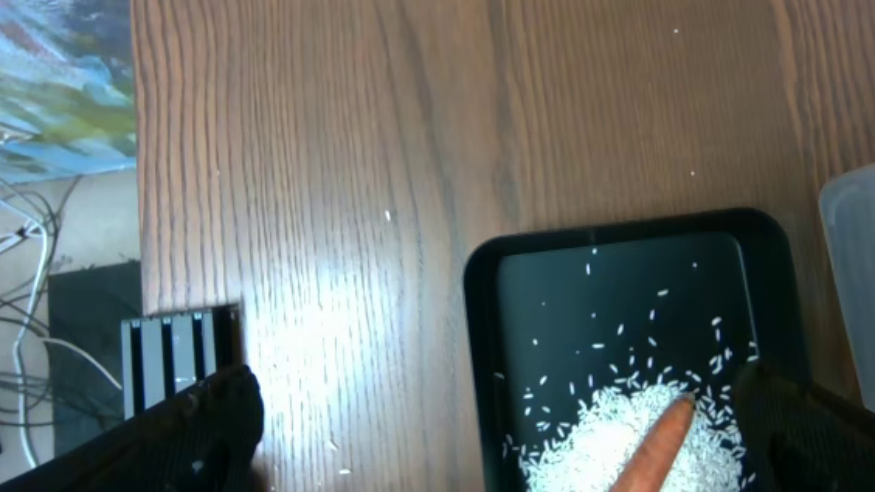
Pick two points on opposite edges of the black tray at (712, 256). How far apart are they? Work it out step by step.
Actual size: about 19.0 cm
Edges: (473, 367), (801, 329)
Apparent size = sqrt((801 - 473)^2 + (367 - 329)^2) = 330 px
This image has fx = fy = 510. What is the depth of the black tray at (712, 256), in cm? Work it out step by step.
Depth = focal length * actual size / apparent size = 510 * 19.0 / 330 = 29.4 cm
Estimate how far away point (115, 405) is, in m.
1.17
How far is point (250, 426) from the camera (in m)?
0.09
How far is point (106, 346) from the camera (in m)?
1.18
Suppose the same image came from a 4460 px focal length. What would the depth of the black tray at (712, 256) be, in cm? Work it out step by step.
Depth = focal length * actual size / apparent size = 4460 * 19.0 / 330 = 256.8 cm
